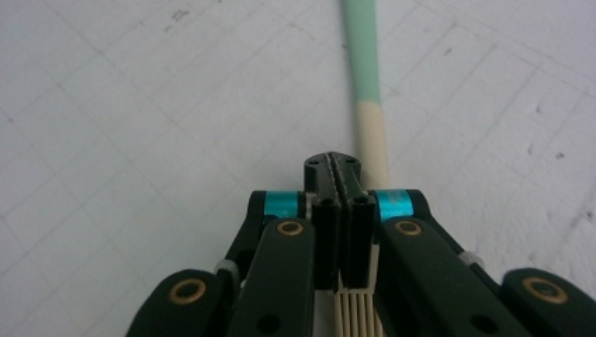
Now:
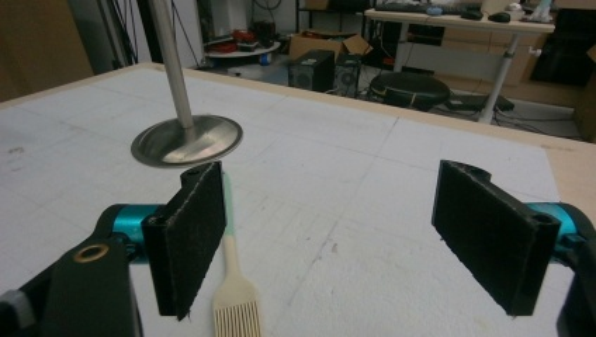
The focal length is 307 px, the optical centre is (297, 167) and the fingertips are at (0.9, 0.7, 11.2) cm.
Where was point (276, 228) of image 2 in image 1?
[481, 108]
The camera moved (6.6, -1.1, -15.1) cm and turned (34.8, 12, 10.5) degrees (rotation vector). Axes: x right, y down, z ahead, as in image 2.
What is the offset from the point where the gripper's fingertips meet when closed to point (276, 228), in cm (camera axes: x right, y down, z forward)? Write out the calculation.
Same point in image 1: (481, 108)
Lens distortion: small
Corrected for the turn = (481, 108) rotated by (-34.8, -12, -10.5) degrees = (411, 272)
Shift in x = 411 - 276 = 135 px
Pixels from centre = 411 - 297 = 114 px
Depth = (focal length × move right - pixels from centre × move ahead) / shift = (307 × 6.6 - 114 × (-15.1)) / 135 = (2026.2 - (-1721.4)) / 135 = 3747.6 / 135 = 27.8 cm
Right of the camera = (x - centre x) × depth / focal length = (276 - 297) × 27.8 / 307 = -1.9 cm
Down from the camera = (y - centre y) × depth / focal length = (228 - 167) × 27.8 / 307 = 5.5 cm
Offset = (right, down, depth) - fingertips = (-1.9, 5.5, 27.8) - (0.9, 0.7, 11.2) = (-2.8, 4.8, 16.6) cm
Between the fingers? no
